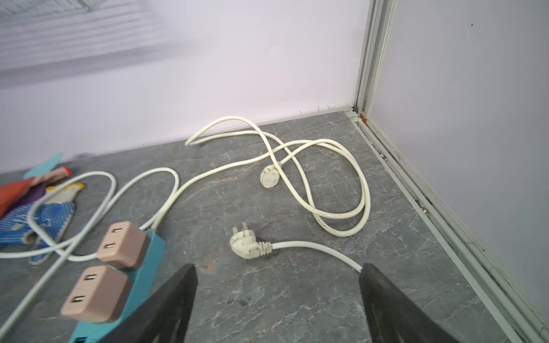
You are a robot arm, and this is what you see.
Input: Quick check: fingertips to the white plug seen at (246, 247), along the approach axis, how far, in millimeters? A rough figure will do.
Output: ~118 millimeters
Input: Am I to the right of the white plug seen at (246, 247), meaning I should slide left? Write 1 for yes and 0 for no.
Output: 1
